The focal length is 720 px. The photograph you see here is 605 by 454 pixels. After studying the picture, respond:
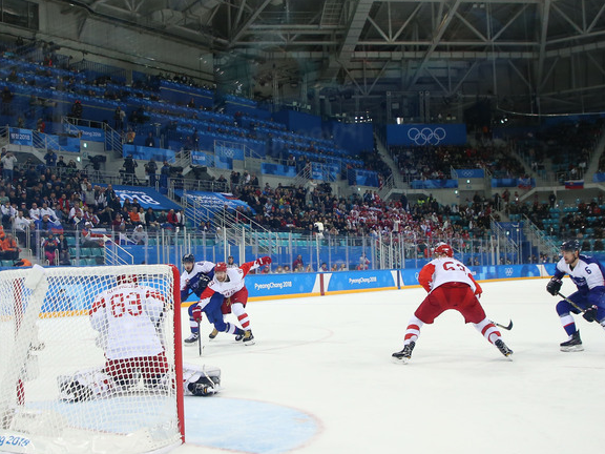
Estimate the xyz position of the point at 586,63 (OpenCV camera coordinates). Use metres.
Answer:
(17.75, -10.22, 43.47)

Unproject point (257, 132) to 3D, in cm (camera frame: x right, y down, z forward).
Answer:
(-222, -473, 3639)

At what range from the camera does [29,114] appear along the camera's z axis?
27.3m

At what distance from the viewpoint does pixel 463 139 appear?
44782mm

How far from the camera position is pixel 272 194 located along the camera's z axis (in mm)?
30390

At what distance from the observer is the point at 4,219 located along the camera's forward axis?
1874cm

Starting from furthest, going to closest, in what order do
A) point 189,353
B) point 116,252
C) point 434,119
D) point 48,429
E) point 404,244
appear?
point 434,119, point 404,244, point 116,252, point 189,353, point 48,429

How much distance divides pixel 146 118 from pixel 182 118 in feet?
6.60

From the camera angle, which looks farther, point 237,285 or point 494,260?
point 494,260

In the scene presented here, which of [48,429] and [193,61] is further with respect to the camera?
[193,61]

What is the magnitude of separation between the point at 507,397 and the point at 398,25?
3745 centimetres

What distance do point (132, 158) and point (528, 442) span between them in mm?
26328

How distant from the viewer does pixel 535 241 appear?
1417 inches

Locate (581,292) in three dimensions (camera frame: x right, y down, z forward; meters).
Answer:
(3.43, 0.81, 8.62)

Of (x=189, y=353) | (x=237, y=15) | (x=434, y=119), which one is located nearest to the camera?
(x=189, y=353)

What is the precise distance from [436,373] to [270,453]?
3249 mm

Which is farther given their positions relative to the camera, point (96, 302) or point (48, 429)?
point (96, 302)

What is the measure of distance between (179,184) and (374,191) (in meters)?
13.9

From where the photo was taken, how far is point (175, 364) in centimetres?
483

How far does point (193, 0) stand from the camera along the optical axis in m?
34.4

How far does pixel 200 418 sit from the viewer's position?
5.35m

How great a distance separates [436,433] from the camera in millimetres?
4694

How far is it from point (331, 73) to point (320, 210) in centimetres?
1457
